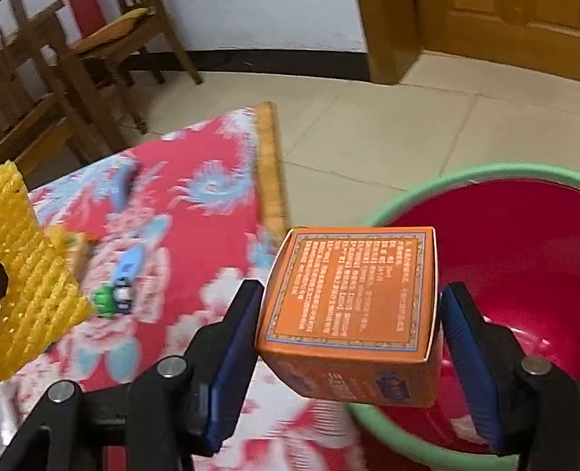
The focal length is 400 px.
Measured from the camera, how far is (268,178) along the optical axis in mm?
354

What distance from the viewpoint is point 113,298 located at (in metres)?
0.299

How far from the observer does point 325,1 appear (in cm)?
124.2

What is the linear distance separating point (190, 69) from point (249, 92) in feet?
1.319

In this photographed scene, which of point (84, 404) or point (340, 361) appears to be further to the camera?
point (340, 361)

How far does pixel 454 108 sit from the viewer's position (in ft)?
3.844

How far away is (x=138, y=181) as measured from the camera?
1.376 ft

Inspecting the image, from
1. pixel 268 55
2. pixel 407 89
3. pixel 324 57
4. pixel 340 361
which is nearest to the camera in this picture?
pixel 340 361

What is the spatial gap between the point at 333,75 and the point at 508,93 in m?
0.691

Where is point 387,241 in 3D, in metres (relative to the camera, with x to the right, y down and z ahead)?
(0.028, 0.002, 0.113)

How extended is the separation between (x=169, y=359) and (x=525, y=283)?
0.406 meters

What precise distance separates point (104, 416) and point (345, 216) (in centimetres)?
99.7

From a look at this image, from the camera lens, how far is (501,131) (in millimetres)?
1045

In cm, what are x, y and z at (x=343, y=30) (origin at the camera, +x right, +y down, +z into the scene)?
(17.8, -74.3, 130.7)

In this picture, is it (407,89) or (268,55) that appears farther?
(268,55)

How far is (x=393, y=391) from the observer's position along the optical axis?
110 millimetres

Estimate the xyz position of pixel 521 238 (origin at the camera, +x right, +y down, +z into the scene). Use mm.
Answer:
(217, 7, 333)

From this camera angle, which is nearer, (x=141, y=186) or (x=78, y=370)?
(x=78, y=370)

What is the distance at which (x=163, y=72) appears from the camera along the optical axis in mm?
2116

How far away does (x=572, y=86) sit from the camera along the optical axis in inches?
41.60

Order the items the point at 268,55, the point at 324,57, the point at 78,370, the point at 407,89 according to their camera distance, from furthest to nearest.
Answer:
the point at 268,55
the point at 324,57
the point at 407,89
the point at 78,370

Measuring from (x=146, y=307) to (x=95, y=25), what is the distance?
2.327 metres

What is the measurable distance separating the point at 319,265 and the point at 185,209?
26.8 cm
